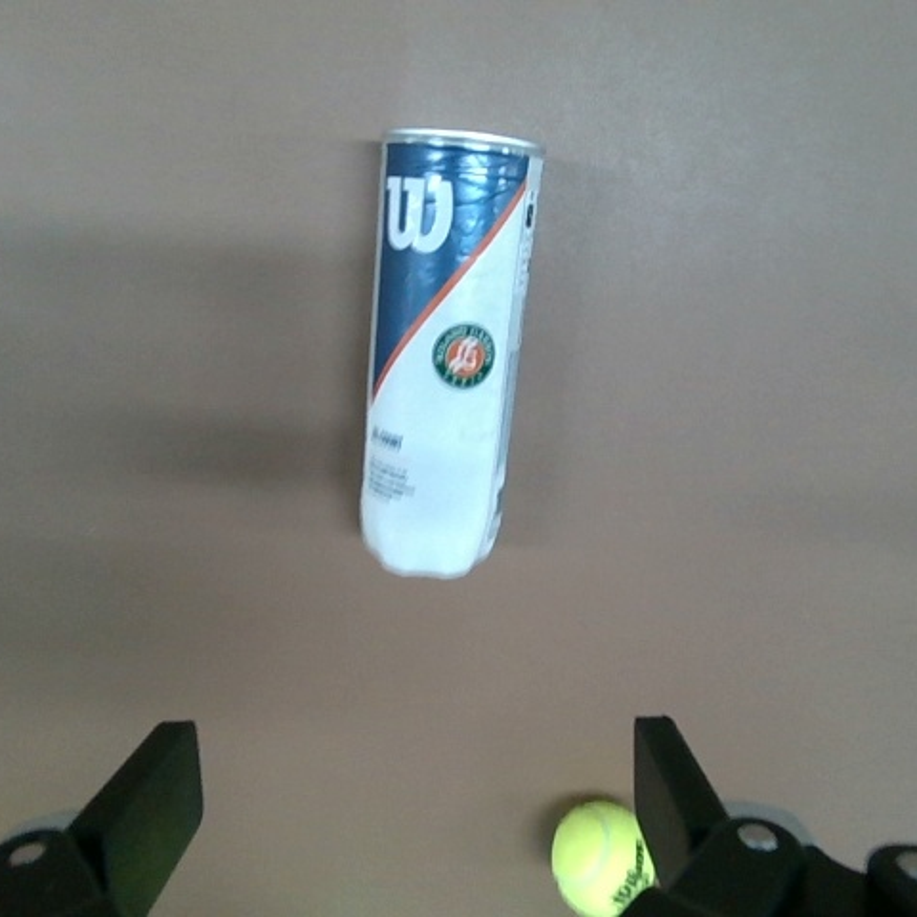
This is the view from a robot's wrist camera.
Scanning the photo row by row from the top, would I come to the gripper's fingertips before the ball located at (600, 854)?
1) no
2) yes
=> 2
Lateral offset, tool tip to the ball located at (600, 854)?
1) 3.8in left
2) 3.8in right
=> 2
